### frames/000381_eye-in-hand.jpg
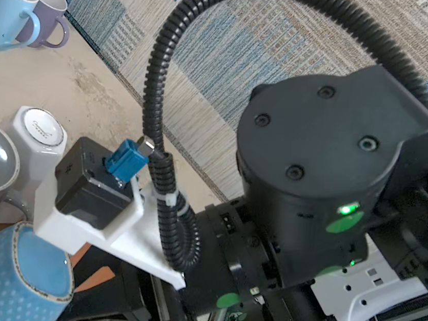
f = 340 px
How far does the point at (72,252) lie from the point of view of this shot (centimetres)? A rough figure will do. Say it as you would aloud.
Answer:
Seventeen centimetres.
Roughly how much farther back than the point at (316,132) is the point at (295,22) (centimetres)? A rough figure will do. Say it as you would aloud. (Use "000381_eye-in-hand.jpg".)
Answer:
Fifty-four centimetres.
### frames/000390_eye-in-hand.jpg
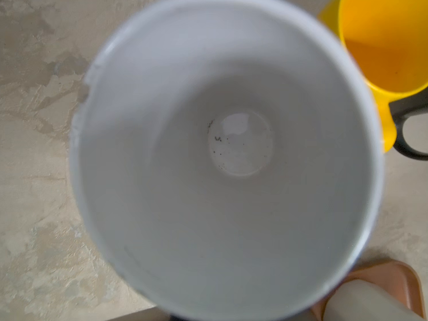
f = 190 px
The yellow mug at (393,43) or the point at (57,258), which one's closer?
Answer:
The yellow mug at (393,43).
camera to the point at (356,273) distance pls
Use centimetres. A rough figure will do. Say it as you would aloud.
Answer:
Twenty-one centimetres.
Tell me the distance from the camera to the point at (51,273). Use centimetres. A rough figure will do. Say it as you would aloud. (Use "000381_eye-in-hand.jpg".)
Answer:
Nineteen centimetres.
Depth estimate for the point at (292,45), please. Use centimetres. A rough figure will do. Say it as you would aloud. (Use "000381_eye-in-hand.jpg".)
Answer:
Seventy-one centimetres.
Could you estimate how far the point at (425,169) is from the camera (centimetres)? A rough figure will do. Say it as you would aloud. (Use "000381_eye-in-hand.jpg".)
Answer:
Eighteen centimetres.
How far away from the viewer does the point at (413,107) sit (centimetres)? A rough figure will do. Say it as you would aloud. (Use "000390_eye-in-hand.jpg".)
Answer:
Seventeen centimetres.
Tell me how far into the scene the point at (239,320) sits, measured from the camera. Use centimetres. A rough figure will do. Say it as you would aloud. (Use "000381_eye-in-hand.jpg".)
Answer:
Fifty-four centimetres.
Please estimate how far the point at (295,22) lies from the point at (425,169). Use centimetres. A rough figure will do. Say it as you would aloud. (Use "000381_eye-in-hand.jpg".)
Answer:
Fifty-seven centimetres.
